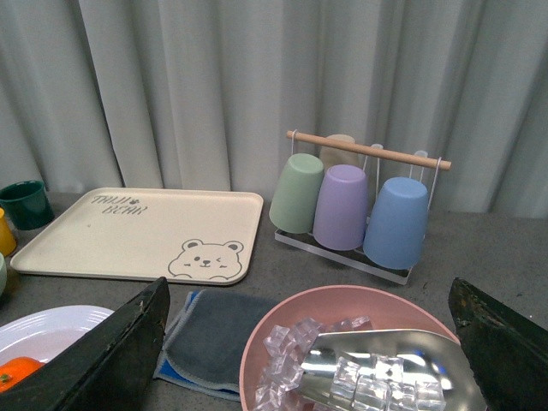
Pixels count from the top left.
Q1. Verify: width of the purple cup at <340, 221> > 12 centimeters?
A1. no

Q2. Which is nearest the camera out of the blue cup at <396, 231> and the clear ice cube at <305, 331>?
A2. clear ice cube

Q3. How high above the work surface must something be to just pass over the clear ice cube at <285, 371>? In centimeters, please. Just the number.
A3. 8.4

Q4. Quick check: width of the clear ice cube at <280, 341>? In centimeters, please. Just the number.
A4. 2.8

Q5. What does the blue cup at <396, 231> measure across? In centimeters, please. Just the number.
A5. 7.1

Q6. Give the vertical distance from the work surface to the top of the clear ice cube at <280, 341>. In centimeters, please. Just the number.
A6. 8.9

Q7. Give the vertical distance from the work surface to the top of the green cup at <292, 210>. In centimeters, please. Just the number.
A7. 16.2

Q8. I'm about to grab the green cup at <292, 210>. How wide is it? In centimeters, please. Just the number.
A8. 6.6

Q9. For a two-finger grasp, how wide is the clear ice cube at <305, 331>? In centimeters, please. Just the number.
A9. 2.4

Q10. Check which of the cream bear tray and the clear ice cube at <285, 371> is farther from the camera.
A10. cream bear tray

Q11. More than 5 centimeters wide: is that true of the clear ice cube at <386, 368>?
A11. no

